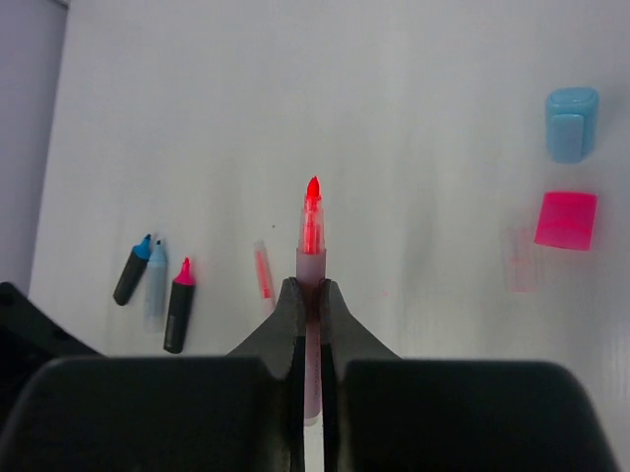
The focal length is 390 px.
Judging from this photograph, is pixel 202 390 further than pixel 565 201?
No

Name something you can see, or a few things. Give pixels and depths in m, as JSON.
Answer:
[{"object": "pink pen", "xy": [312, 260], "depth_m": 0.134}]

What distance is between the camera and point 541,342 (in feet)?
0.72

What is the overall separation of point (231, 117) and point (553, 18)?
11.42 inches

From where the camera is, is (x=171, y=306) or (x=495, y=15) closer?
(x=495, y=15)

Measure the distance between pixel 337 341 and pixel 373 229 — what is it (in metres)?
0.21

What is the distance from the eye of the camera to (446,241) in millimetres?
260

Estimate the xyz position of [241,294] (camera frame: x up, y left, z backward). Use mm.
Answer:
(-51, 72, -361)

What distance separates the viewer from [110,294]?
495 mm

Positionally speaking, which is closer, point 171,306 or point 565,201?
point 565,201

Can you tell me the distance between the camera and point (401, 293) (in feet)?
0.90

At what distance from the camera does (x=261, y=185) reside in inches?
14.37

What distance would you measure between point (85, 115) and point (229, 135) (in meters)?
0.36

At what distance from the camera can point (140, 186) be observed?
19.25 inches

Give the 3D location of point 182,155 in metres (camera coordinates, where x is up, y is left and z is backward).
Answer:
(0.098, 0.158, -0.444)

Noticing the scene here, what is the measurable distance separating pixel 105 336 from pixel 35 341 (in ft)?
1.06

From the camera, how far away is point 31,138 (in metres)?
0.69

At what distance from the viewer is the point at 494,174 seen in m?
0.25
